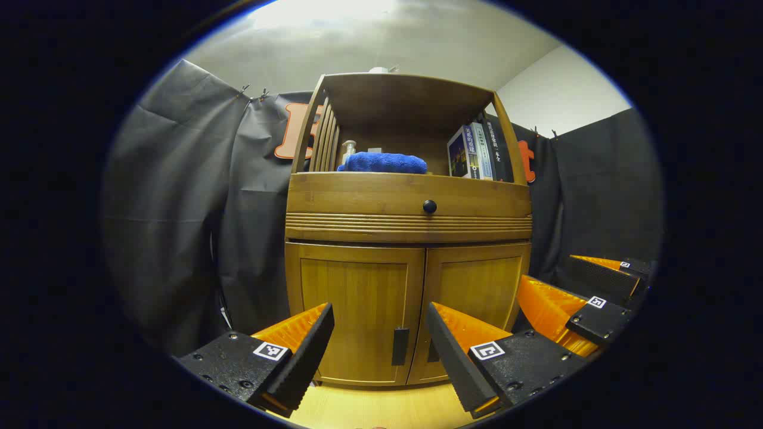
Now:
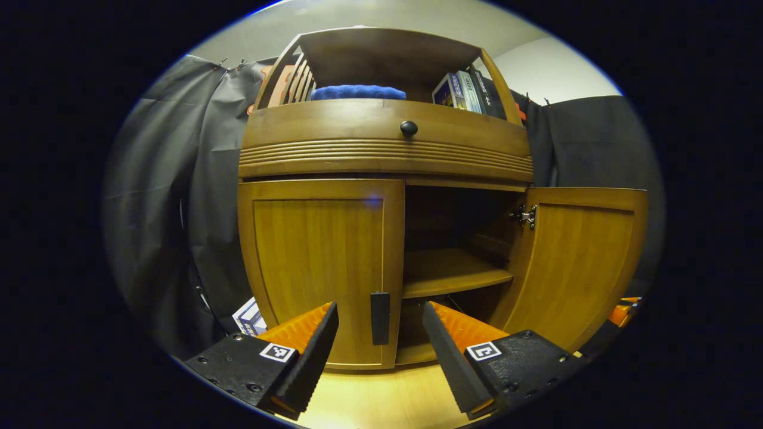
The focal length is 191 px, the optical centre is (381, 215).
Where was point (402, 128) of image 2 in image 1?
[424, 207]
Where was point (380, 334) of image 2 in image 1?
[398, 359]
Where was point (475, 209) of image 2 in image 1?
hidden
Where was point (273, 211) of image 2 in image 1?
[318, 269]
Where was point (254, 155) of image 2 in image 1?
[301, 220]
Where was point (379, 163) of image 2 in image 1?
[405, 235]
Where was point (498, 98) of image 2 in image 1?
[507, 152]
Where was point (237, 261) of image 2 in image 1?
[264, 292]
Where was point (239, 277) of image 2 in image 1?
[265, 306]
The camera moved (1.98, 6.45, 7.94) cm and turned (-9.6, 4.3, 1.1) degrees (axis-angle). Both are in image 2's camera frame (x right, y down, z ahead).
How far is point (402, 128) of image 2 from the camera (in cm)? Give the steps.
In image 1: (424, 207)
Lens distortion: too large to triangulate
Depth by eye ≈ 24.1 cm
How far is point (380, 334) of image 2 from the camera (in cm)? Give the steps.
In image 1: (398, 359)
Lens distortion: too large to triangulate
Depth by eye ≈ 26.9 cm
